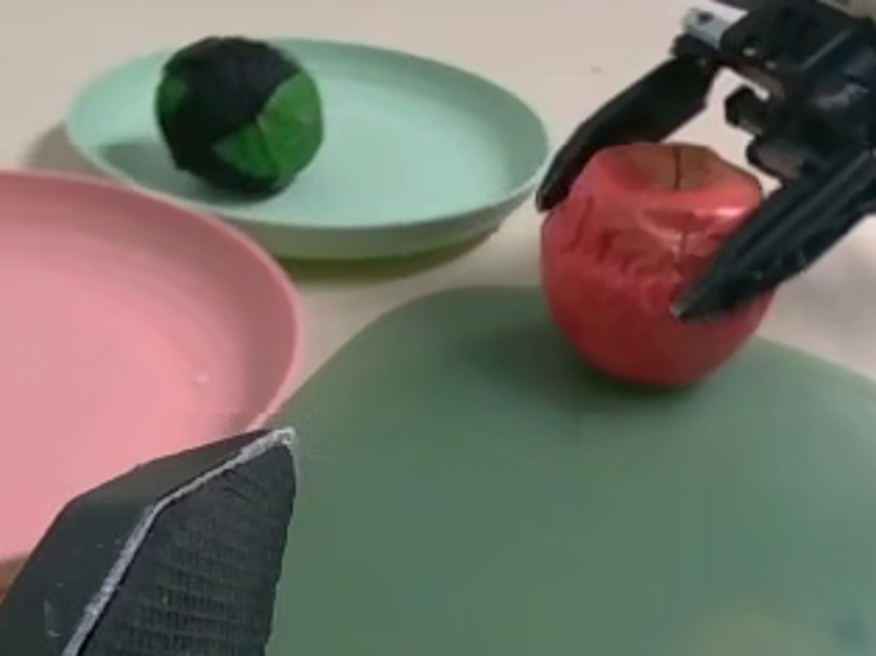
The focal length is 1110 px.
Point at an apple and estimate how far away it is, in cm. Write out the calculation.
Location: (645, 216)
Opposite edges: (655, 143), (655, 383)
Span in pixels = 383 - 143 = 240 px
True span ≈ 7.3 cm
Depth = focal length × true span / span in pixels = 1110 × 7.3 / 240 = 33.8 cm
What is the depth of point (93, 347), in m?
0.326
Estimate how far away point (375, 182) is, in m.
0.448
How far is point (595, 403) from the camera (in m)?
0.343
